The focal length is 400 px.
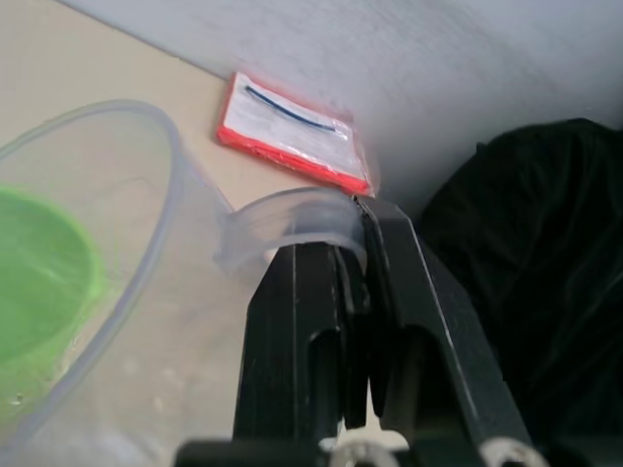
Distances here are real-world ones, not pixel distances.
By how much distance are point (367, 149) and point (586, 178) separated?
34.4 centimetres

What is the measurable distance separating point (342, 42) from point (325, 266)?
0.609 metres

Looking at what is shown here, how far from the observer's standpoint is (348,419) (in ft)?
0.224

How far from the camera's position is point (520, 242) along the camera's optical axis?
0.574 meters

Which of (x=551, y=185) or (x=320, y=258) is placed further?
(x=551, y=185)

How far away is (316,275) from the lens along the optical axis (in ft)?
0.218

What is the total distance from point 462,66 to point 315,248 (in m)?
0.680

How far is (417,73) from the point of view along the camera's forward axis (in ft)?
2.112

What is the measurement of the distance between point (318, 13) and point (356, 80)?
0.119 m

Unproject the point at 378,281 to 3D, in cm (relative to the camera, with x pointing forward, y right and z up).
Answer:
(6.5, 1.1, -0.8)

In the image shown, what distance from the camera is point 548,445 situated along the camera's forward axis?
0.196 ft

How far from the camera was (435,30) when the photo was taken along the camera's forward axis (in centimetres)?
59.9

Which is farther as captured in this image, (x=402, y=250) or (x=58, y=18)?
(x=58, y=18)

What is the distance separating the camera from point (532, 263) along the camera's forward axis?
56.6 centimetres

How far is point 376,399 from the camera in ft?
0.227

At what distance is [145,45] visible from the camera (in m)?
0.570

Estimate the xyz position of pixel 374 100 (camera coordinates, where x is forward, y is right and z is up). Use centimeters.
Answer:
(67.0, 10.6, 22.4)

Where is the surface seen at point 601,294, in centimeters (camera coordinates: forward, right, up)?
(52.6, 38.5, -8.1)

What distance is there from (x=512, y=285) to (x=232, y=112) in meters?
0.457

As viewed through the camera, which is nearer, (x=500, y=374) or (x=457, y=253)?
(x=500, y=374)

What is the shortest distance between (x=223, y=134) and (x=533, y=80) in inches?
21.25
